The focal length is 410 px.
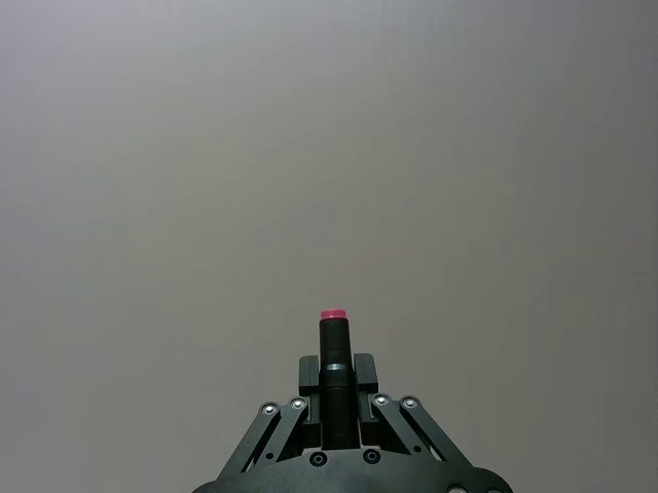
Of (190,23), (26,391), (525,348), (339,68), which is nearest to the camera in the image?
(525,348)

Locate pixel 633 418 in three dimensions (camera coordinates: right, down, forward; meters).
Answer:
(0.213, 0.119, 0.278)

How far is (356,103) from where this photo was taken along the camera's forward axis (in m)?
0.320

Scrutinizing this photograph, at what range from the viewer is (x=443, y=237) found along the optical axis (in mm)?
307

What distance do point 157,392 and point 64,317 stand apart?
0.431 ft

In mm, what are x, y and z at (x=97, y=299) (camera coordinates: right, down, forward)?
(-228, 52, 401)

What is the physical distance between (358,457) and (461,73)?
0.932ft

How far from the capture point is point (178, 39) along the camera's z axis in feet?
1.196

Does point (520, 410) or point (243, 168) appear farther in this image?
point (243, 168)

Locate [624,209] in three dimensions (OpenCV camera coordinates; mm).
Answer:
(203, -26, 273)

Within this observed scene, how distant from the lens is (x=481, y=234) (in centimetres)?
29.9

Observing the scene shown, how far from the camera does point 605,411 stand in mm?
283

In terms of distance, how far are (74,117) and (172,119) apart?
0.389ft

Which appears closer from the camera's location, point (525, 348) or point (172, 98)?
point (525, 348)

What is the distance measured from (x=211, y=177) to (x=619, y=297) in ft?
1.082

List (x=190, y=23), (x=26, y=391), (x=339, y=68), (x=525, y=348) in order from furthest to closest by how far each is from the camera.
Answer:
1. (x=26, y=391)
2. (x=190, y=23)
3. (x=339, y=68)
4. (x=525, y=348)

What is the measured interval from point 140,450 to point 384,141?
370 millimetres

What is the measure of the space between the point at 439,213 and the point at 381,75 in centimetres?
11.6

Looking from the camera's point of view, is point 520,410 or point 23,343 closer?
point 520,410

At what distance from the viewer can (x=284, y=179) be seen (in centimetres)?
34.0

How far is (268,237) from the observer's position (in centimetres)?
34.6

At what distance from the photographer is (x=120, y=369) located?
396mm

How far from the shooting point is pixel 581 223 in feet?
0.921
